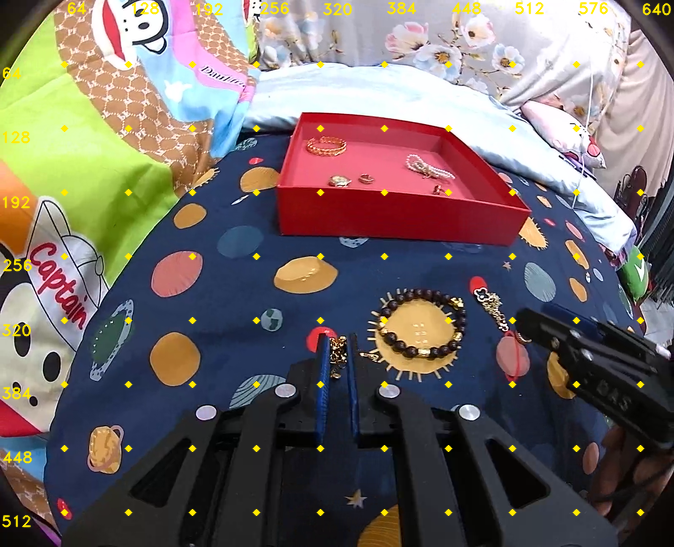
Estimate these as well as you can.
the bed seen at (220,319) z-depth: 15.7 cm
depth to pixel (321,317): 16.9 cm
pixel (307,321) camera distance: 16.5 cm
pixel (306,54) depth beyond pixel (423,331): 65.9 cm
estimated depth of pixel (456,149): 33.1 cm
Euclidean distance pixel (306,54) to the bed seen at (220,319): 119.9 cm
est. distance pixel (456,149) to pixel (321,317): 33.2 cm
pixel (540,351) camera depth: 16.0 cm
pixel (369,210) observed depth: 20.0 cm
